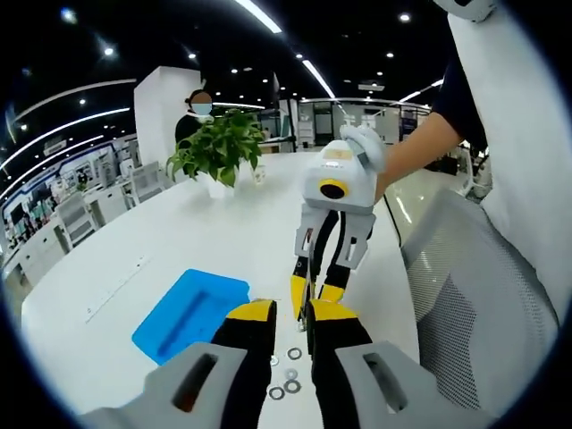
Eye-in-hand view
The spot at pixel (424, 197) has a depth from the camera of 2.81m.
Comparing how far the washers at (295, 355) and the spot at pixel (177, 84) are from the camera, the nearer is the washers at (295, 355).
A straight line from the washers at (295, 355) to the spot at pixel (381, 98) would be 6.45m long.
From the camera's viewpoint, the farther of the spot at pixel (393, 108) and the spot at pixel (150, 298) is the spot at pixel (393, 108).
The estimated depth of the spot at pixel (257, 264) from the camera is 0.36m.
